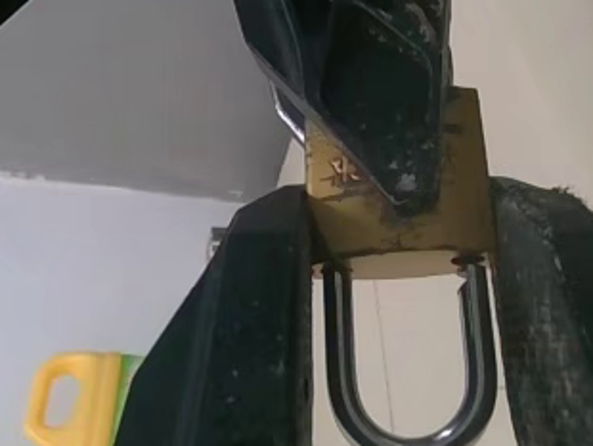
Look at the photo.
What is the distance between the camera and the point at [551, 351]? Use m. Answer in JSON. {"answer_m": 0.074}
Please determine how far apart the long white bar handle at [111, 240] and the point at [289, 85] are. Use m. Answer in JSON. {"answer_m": null}
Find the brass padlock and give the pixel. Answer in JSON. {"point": [391, 219]}
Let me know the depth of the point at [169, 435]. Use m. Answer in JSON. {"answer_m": 0.065}
